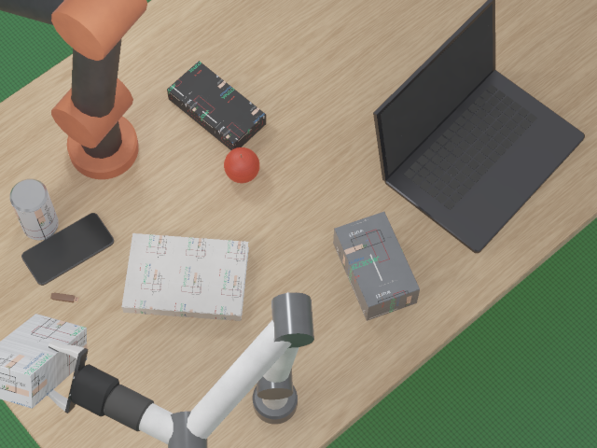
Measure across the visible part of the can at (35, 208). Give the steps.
True size ≈ 6.4 cm
Edges: (17, 216), (52, 202)
Apparent size = √((52 - 17)² + (216 - 202)²) = 38 px
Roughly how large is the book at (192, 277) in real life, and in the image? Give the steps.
True size ≈ 20.9 cm
Edges: (127, 272), (244, 281)
Apparent size = √((244 - 127)² + (281 - 272)²) = 117 px
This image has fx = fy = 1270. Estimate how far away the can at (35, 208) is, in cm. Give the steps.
Depth = focal length × true size / apparent size = 1270 × 6.4 / 38 = 213.9 cm
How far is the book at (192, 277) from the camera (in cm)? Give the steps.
Depth = focal length × true size / apparent size = 1270 × 20.9 / 117 = 226.9 cm
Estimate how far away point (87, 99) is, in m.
2.141
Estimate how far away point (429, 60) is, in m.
2.238
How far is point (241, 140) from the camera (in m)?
2.376
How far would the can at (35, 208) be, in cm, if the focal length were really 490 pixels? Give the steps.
Depth = focal length × true size / apparent size = 490 × 6.4 / 38 = 82.5 cm
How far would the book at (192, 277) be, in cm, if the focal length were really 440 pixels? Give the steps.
Depth = focal length × true size / apparent size = 440 × 20.9 / 117 = 78.6 cm
